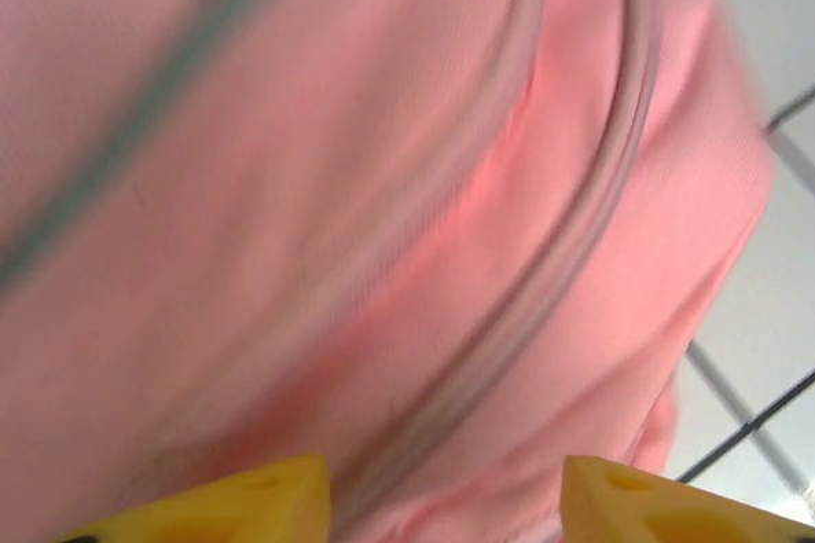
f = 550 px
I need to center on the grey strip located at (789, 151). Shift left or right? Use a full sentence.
The lateral correction needed for the grey strip located at (789, 151) is to the right.
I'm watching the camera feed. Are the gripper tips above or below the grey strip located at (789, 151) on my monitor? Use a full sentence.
In the photo, the gripper tips are below the grey strip located at (789, 151).
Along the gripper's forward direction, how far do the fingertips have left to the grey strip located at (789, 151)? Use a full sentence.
Measured along the approach axis, the fingertips are short of the grey strip located at (789, 151) by 189 millimeters.
